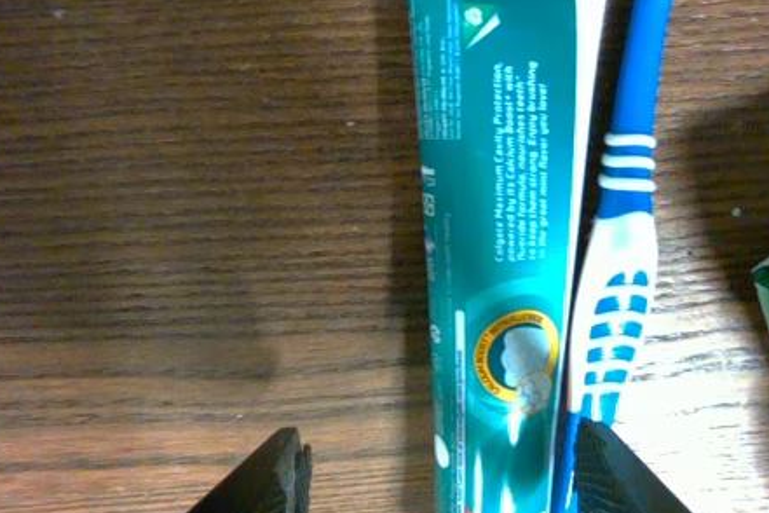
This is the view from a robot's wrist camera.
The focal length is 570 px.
How far must the fingertips go to be at the blue toothbrush at 619,264? Report lengths in mm. Answer: Approx. 47 millimetres
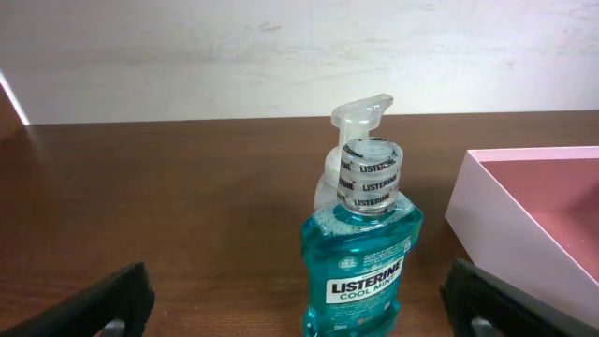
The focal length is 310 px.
How far must the fingertips go to be at the blue Listerine bottle? Report lengths in mm. Answer: Approx. 78 millimetres
